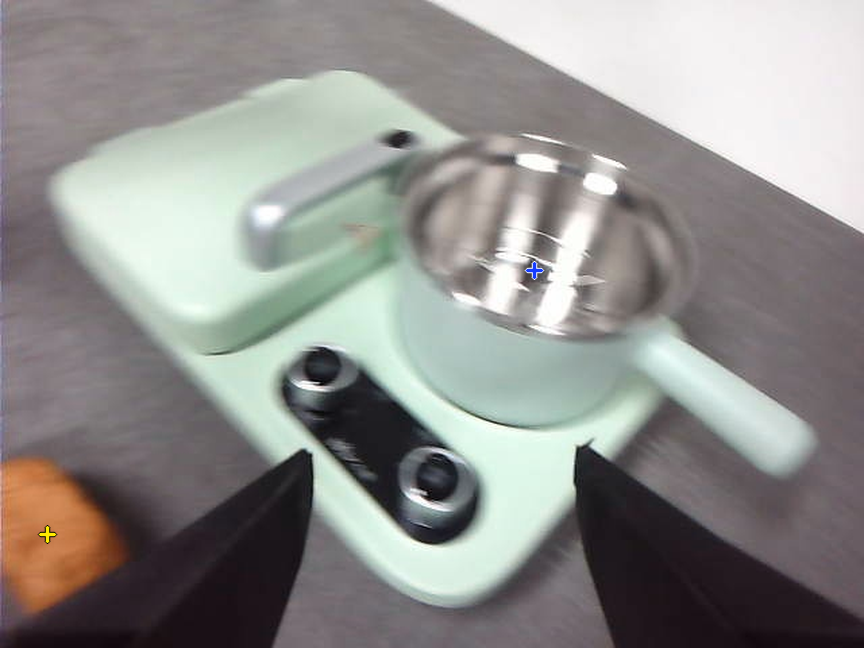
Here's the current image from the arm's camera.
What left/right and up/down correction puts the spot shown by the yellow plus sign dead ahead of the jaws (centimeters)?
left: 18.7, down: 12.6
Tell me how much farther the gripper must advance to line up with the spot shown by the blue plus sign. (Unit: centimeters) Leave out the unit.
27.0
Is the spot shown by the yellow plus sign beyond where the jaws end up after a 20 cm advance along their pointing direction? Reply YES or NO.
NO
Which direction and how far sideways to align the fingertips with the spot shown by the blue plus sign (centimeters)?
right: 5.8
